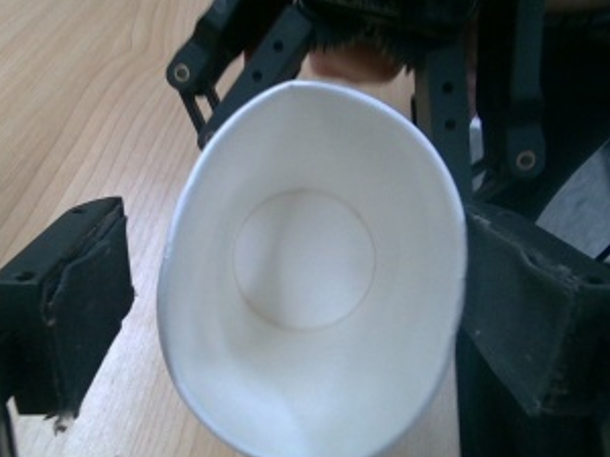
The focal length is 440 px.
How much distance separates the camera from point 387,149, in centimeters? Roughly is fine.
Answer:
10 cm
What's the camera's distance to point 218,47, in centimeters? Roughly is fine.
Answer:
13 cm
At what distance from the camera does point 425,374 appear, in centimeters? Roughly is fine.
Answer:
9 cm
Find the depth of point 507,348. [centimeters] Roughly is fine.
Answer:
9 cm
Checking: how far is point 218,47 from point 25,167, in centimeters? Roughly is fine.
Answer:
17 cm
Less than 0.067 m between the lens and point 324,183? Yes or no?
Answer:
No
